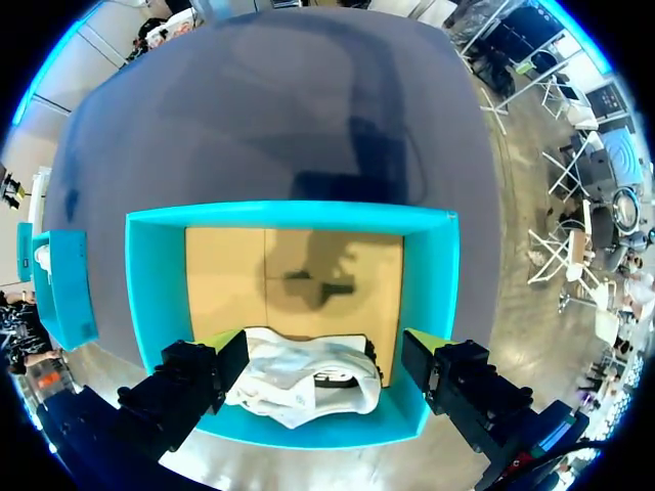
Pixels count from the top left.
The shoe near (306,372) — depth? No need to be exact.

Somewhere near 23 cm.

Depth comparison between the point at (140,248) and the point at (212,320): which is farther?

The point at (212,320) is farther.

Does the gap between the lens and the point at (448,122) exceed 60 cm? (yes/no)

no

